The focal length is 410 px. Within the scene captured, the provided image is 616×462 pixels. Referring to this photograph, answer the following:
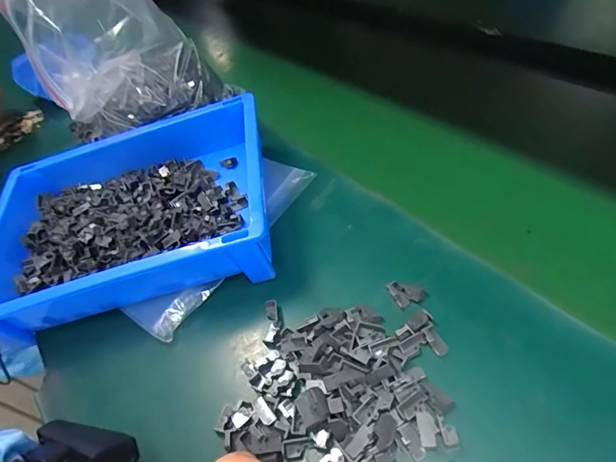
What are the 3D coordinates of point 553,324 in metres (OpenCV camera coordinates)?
(0.179, 0.068, 0.302)

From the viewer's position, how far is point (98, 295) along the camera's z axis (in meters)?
0.38

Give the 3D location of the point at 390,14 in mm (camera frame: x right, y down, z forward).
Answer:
(167, -435, 834)

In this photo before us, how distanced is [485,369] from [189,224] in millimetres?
295

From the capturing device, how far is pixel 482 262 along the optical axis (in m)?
0.35

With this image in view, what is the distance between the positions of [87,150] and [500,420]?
48.4cm

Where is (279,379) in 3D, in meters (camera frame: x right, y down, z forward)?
(-0.022, 0.113, 0.316)

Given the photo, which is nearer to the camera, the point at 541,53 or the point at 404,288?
the point at 404,288

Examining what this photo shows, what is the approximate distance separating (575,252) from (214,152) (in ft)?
1.26

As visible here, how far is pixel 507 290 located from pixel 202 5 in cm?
94.7

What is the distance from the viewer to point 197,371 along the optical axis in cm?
34.9

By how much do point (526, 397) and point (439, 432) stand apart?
6.3 cm

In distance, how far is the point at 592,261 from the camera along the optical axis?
33.8 cm

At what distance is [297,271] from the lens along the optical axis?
387 millimetres

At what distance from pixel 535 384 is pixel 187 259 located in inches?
10.72

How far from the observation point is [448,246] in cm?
37.0

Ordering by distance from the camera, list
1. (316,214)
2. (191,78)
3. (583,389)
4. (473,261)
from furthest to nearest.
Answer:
(191,78) > (316,214) > (473,261) > (583,389)

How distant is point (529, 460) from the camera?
0.828 feet

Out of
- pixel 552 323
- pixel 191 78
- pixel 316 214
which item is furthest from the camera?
pixel 191 78

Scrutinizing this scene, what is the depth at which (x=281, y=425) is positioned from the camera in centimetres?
29.5

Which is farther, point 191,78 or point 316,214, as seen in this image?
point 191,78

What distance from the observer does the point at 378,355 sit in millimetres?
311

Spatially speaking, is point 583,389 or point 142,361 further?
point 142,361
